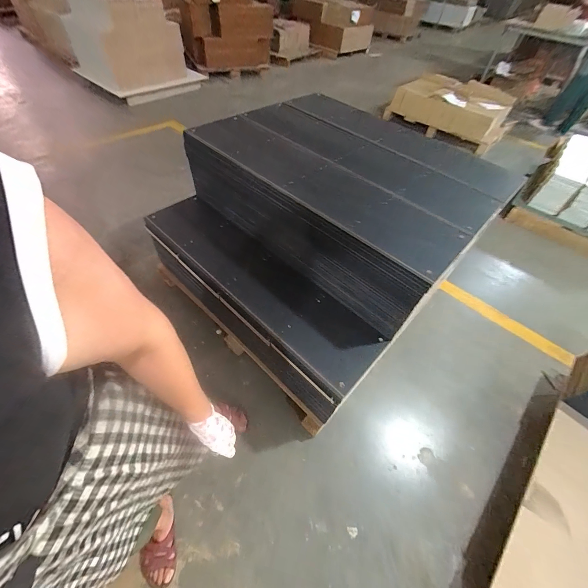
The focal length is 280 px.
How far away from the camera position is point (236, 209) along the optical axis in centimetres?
118.6

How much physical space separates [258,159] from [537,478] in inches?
61.04

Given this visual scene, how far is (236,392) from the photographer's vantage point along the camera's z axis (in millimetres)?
1223

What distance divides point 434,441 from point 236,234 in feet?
3.968

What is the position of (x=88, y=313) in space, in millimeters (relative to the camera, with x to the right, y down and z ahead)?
(-155, 15, 208)

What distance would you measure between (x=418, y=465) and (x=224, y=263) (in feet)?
3.670

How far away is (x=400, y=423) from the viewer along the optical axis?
1.182 m

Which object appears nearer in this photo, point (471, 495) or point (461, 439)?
point (471, 495)

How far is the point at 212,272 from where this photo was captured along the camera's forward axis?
3.571 ft

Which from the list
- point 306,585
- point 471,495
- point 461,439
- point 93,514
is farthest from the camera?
point 461,439

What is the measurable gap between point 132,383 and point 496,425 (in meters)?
1.426

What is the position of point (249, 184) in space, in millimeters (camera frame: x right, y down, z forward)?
(-169, -411, 1040)

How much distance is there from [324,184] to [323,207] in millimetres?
90

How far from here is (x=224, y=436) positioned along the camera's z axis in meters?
0.502

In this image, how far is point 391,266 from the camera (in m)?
0.791

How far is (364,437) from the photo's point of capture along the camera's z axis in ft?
3.722

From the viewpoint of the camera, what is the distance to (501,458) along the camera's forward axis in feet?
3.635

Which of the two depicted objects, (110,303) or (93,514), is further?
(93,514)

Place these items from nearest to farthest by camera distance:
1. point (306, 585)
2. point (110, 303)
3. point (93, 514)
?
point (110, 303) → point (93, 514) → point (306, 585)

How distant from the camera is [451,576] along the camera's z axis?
0.883m

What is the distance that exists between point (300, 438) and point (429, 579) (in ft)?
1.864

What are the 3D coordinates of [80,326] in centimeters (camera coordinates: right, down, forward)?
(-15.8, 2.4, 20.4)

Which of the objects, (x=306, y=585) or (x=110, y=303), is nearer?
(x=110, y=303)
